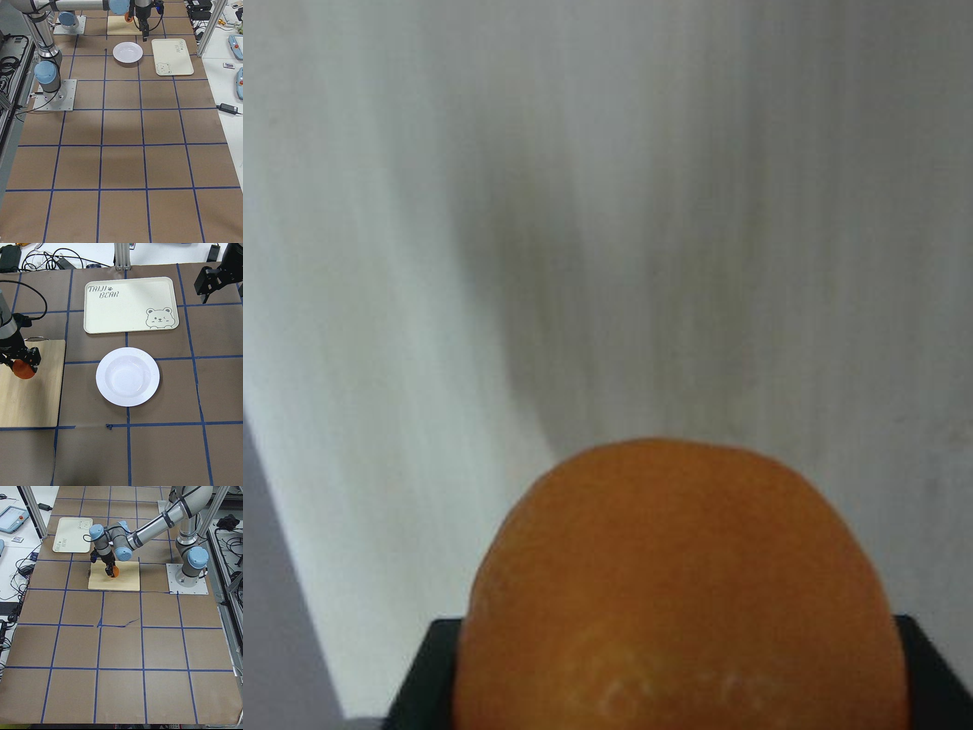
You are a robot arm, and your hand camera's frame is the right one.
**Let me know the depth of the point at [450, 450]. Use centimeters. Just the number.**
19.7

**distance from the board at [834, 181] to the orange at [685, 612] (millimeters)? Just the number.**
90

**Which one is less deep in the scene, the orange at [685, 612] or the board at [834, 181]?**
orange

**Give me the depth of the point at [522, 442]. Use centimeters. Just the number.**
19.4

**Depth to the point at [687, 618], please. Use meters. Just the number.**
0.114

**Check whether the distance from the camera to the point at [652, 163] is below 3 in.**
no

